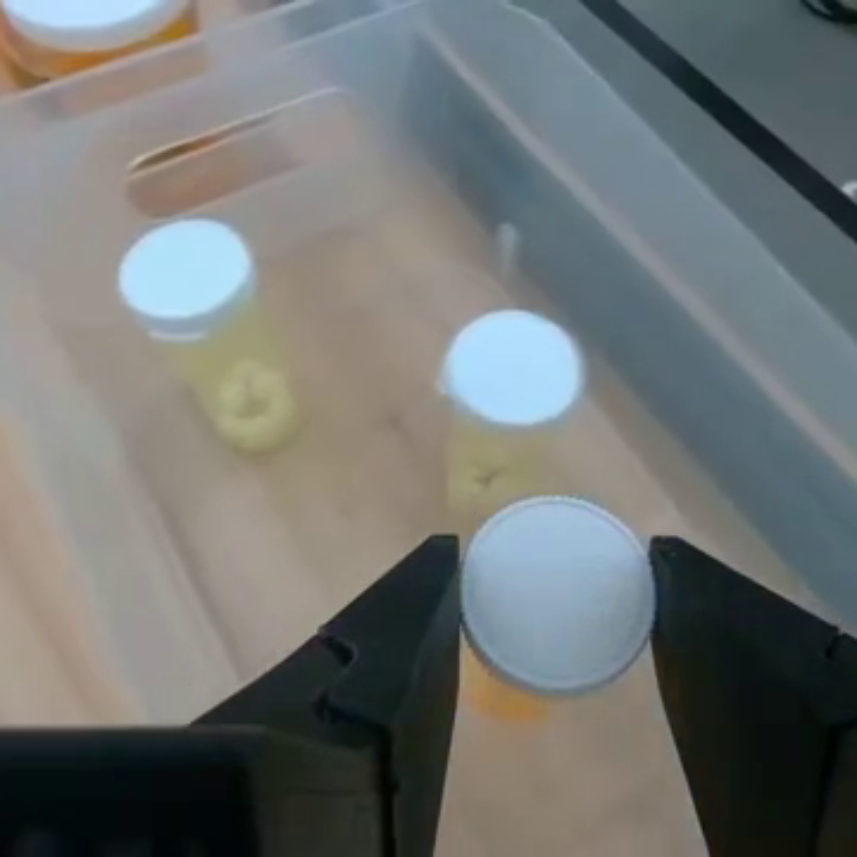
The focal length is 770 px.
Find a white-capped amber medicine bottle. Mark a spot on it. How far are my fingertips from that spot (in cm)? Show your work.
Where the fingertips would meet: at (566, 562), depth ~ 10.9 cm
White-capped amber medicine bottle: at (186, 270), depth ~ 16.3 cm
Forward = object depth - fingertip depth = 16.3 - 10.9 = 5.4 cm
Right of the fingertips ~ -7.5 cm
Down from the fingertips ~ -5.3 cm
Distance = sqrt(forward**2 + right**2 + down**2) = sqrt(5.4**2 + (-7.5)**2 + (-5.3)**2) = 10.7 cm
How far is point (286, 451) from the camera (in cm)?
21.7
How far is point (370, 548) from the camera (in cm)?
20.5
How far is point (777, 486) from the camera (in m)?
0.210
